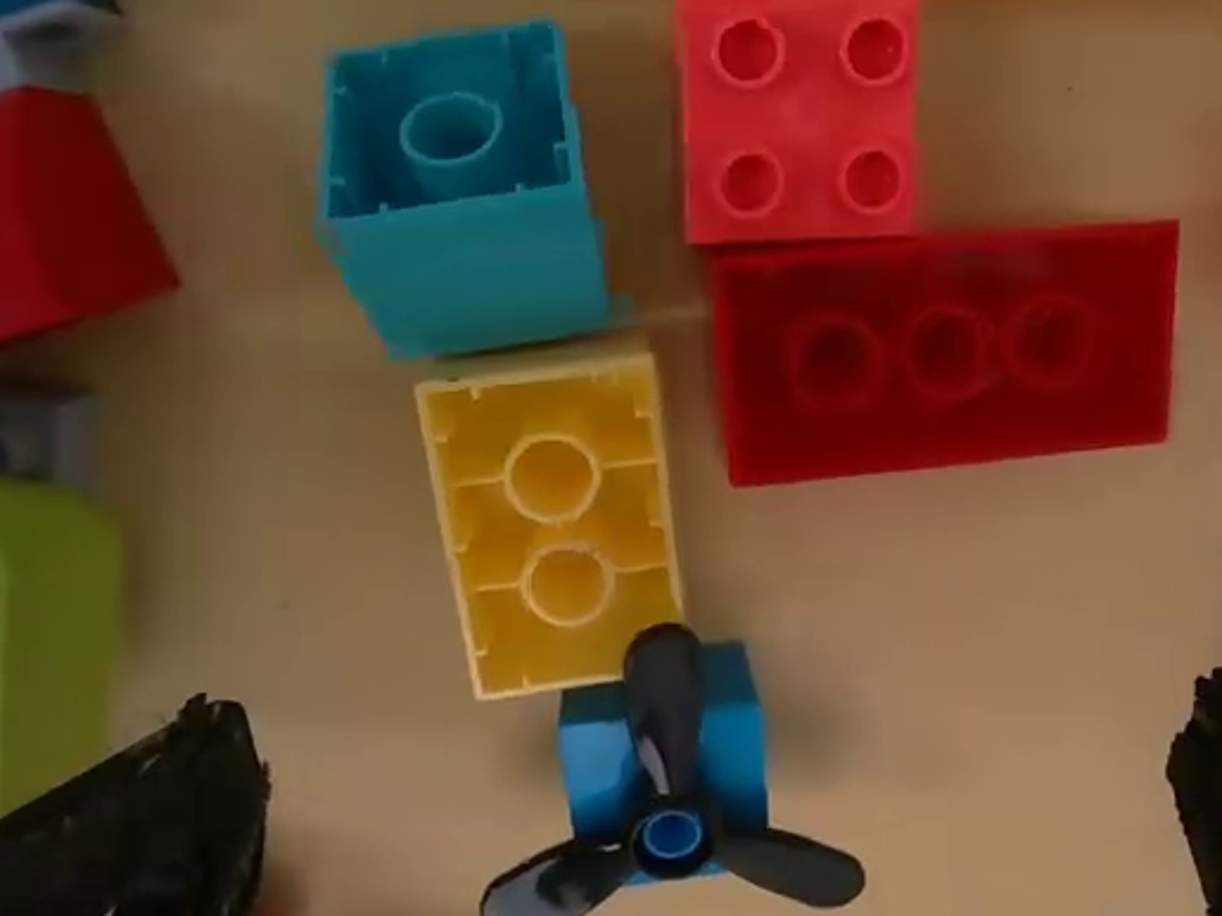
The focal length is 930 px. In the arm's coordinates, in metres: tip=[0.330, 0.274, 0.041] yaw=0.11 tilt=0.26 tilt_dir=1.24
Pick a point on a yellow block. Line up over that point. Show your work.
Yellow block: pixel (546, 442)
Where the gripper would land: (670, 577)
Error right in the image ~ -0.018 m
Error up in the image ~ 0.022 m
Image right, in the arm's axes = (cos(yaw), sin(yaw)) = (cos(0.11), sin(0.11)) = (0.994, 0.110)
Image up, in the arm's axes = (-sin(yaw), cos(yaw)) = (-0.110, 0.994)
Move = error right * image right + error up * image up = -0.018 * (0.994, 0.110) + 0.022 * (-0.110, 0.994) = (-0.020, 0.020) m
Goal = tip + move = (0.330, 0.274) + (-0.020, 0.020) = (0.310, 0.294) m
Length of the move = sqrt((-0.020)**2 + 0.020**2) = 0.028 m
Lined up before the move (within 0.02 m)? 0.028 >= 0.02, so no
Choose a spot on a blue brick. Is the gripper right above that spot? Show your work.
Blue brick: pixel (461, 236)
Where the gripper would land: (670, 577)
Error right in the image ~ -0.027 m
Error up in the image ~ 0.051 m
Image right, in the arm's axes = (cos(yaw), sin(yaw)) = (cos(0.11), sin(0.11)) = (0.994, 0.110)
Image up, in the arm's axes = (-sin(yaw), cos(yaw)) = (-0.110, 0.994)
Move = error right * image right + error up * image up = -0.027 * (0.994, 0.110) + 0.051 * (-0.110, 0.994) = (-0.032, 0.048) m
Goal = tip + move = (0.330, 0.274) + (-0.032, 0.048) = (0.298, 0.322) m
Length of the move = sqrt((-0.032)**2 + 0.048**2) = 0.058 m
Lined up (within 0.02 m)? 0.058 >= 0.02, so no
